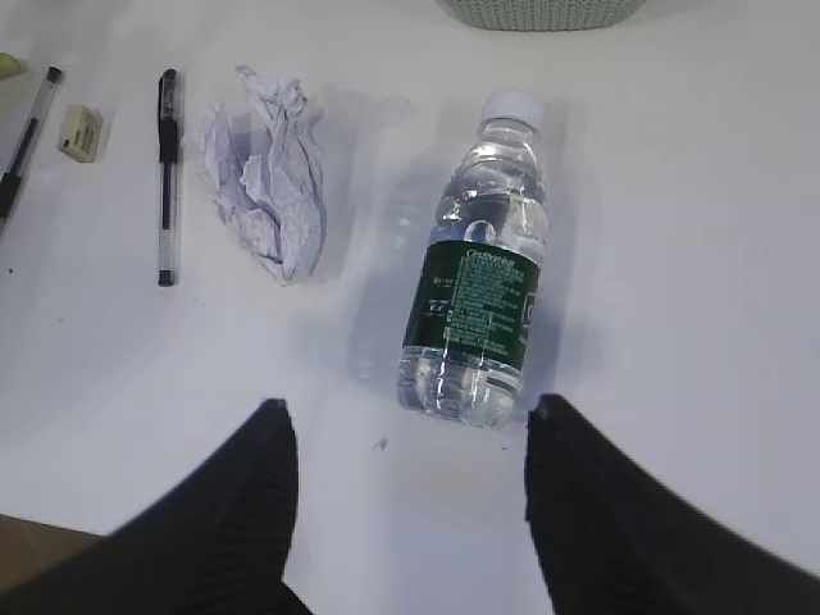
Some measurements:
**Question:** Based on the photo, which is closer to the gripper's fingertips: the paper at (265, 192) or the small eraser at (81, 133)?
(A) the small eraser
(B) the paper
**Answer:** B

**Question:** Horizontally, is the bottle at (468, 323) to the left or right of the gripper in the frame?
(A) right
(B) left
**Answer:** A

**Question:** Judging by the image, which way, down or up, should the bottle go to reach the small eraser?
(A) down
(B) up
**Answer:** B

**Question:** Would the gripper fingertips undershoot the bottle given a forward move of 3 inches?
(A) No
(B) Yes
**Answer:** B

